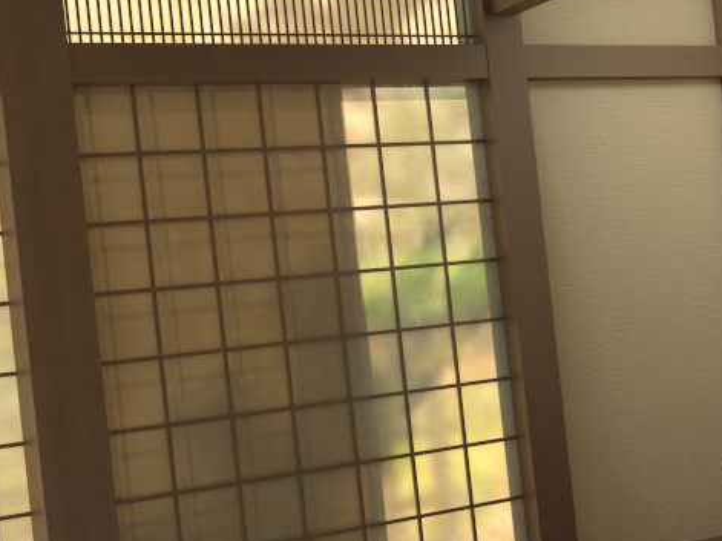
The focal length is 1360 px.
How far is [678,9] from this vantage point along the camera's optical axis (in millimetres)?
6310

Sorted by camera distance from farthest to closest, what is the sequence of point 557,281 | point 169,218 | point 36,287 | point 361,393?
point 557,281, point 361,393, point 169,218, point 36,287

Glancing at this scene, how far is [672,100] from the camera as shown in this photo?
6.24 meters

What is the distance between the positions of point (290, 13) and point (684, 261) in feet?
7.13

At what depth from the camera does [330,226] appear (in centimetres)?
534

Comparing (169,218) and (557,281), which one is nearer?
(169,218)

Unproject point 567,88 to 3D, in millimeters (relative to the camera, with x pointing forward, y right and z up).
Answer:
(5954, 900, 793)

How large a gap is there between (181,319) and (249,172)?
0.63 metres

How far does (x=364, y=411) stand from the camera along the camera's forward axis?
210 inches

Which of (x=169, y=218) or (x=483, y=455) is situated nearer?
(x=169, y=218)

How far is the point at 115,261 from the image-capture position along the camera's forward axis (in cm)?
490

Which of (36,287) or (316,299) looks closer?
(36,287)

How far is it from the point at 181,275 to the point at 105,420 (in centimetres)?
63

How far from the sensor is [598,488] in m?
5.86

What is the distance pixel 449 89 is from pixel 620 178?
94 centimetres

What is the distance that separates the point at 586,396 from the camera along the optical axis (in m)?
5.86

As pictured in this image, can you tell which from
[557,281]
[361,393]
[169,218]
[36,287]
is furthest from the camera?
[557,281]

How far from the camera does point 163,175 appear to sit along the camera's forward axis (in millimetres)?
5021

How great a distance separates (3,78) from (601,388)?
2842 millimetres

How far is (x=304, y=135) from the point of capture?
17.5 feet

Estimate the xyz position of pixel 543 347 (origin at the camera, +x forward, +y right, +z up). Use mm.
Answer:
(5682, 761, -321)

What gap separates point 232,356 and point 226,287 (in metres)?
0.26

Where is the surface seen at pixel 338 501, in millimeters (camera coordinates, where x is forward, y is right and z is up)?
(5259, -90, -900)
